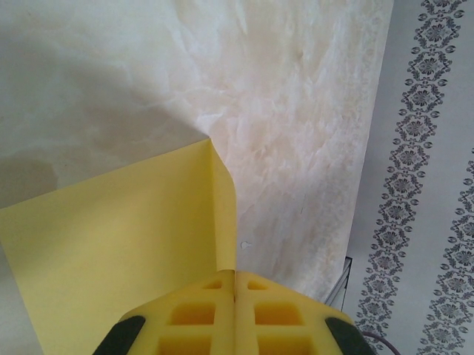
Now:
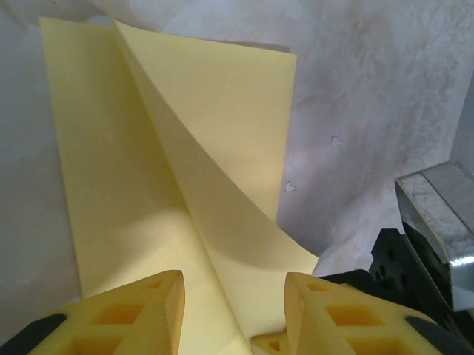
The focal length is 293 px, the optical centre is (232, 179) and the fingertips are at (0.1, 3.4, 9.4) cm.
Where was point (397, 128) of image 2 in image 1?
[303, 213]
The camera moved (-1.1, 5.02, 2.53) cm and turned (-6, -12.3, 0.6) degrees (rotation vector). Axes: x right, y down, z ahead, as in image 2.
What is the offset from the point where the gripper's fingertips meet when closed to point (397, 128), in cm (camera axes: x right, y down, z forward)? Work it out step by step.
Same point in image 1: (303, 213)
Lens distortion: small
Without the rotation = (303, 213) rotated by (6, 12.3, -0.6) degrees = (374, 182)
Disparity in y = 182 - 128 = 54 px
Pixels from centre = 182 - 179 = 3 px
Depth = (focal length * move down - pixels from centre * move ahead) / disparity = (293 * 5.02 - 3 * 2.53) / 54 = (1470.86 - 7.59) / 54 = 1463.27 / 54 = 27.1 cm
Right of the camera ≈ 15.5 cm
Down from the camera ≈ -4.8 cm
From the fingertips = (right, down, depth) - fingertips = (15.5, -4.8, 27.1) - (0.1, 3.4, 9.4) = (15.4, -8.2, 17.7) cm
Would the fingertips close on that exact spot? no
